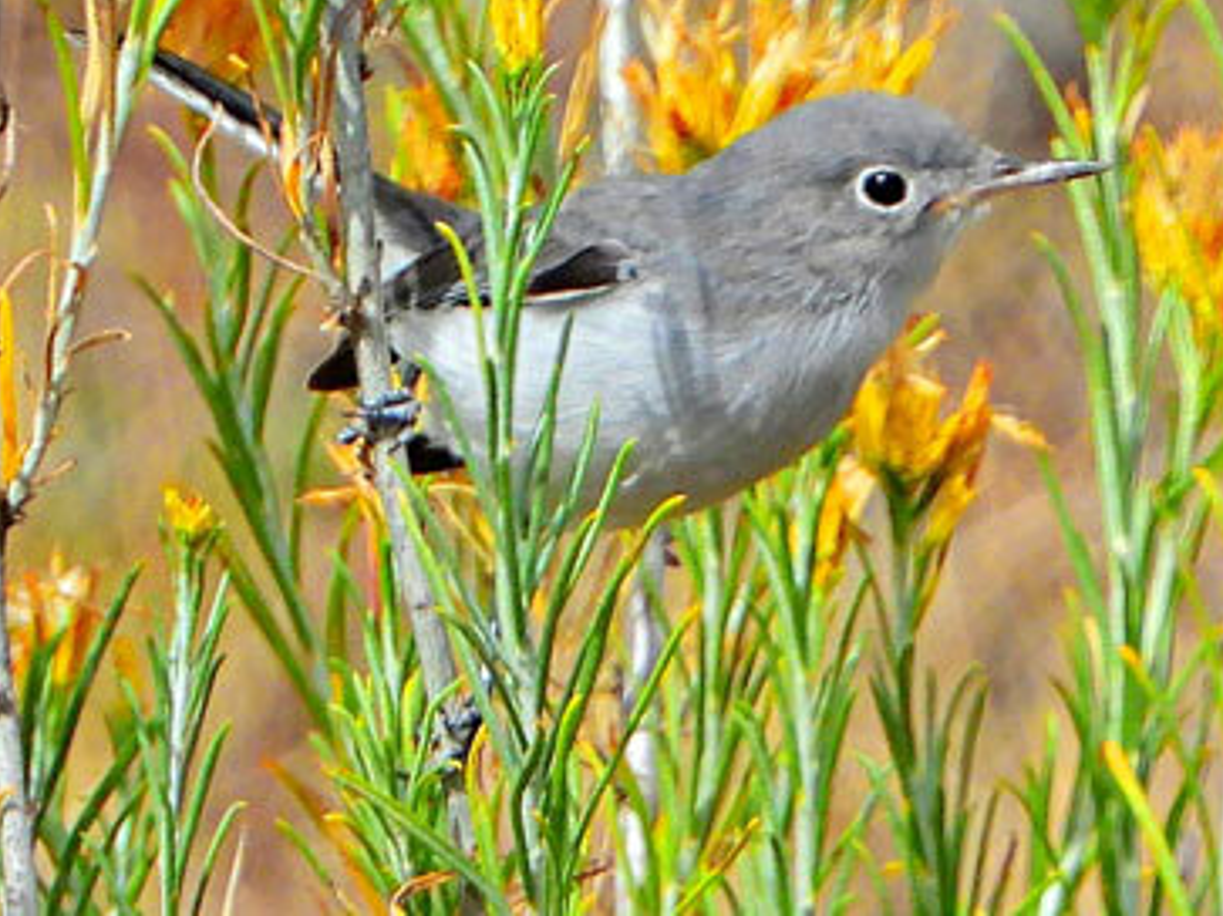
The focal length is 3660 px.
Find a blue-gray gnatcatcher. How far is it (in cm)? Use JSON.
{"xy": [685, 291], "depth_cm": 33.8}
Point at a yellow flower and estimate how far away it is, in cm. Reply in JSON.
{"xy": [766, 62], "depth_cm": 26.7}
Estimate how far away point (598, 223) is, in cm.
34.7
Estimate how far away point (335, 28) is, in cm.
22.1
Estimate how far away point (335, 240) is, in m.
0.22
